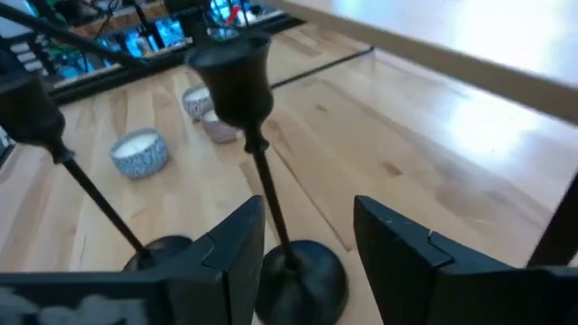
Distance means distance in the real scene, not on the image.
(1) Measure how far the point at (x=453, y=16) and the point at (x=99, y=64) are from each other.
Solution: 1680 mm
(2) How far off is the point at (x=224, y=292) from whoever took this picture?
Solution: 58 mm
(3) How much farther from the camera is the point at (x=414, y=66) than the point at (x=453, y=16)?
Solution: 276 mm
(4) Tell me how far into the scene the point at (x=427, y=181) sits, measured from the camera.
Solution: 255 mm
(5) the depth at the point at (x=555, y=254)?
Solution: 109 mm
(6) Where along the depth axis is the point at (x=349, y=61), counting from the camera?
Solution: 477 mm
